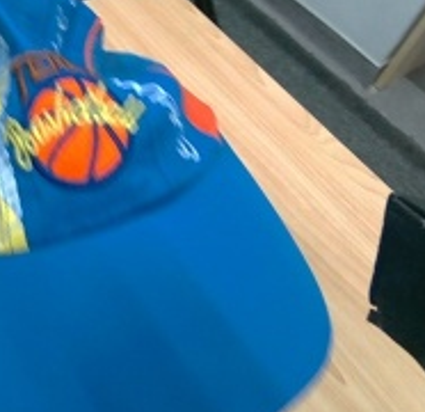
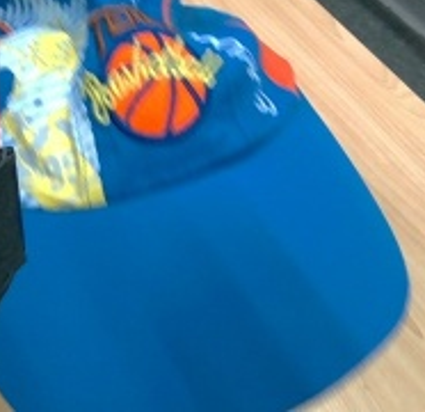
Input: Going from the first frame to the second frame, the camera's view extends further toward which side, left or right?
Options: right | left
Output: left
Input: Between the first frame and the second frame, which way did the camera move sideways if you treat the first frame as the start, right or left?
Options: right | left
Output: left
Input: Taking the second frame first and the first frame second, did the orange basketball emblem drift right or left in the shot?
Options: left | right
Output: left
